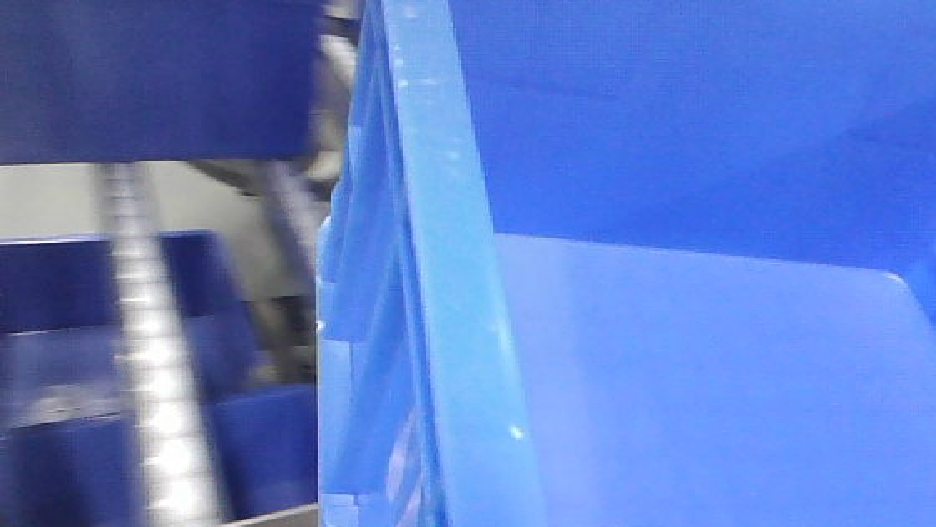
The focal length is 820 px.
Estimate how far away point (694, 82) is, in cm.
30.6
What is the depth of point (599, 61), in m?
0.29
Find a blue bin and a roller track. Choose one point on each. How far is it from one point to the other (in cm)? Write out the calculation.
Blue bin: pixel (719, 424), depth ≈ 34.9 cm
Roller track: pixel (154, 372), depth ≈ 56.2 cm
Gap across the image ≈ 33.1 cm
Depth gap = 56.2 − 34.9 = 21.3 cm
Distance = √(gap across the image² + depth gap²) = √(33.1² + 21.3²) = 39.4 cm
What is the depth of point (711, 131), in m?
0.32
